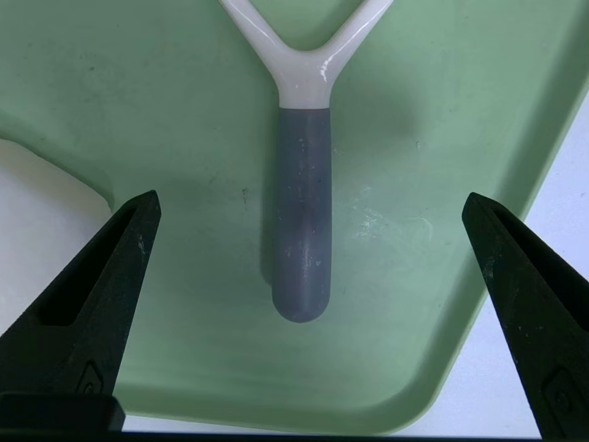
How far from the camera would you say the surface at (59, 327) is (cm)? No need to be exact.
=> Roughly 7 cm from the viewpoint.
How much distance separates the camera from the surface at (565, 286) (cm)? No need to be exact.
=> It's about 9 cm away.
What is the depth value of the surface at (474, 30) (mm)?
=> The depth is 139 mm.
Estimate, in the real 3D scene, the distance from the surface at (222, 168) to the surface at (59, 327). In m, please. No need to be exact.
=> Close to 0.09 m.
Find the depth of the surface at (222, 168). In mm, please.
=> It's about 151 mm away.
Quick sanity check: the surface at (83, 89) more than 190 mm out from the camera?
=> No
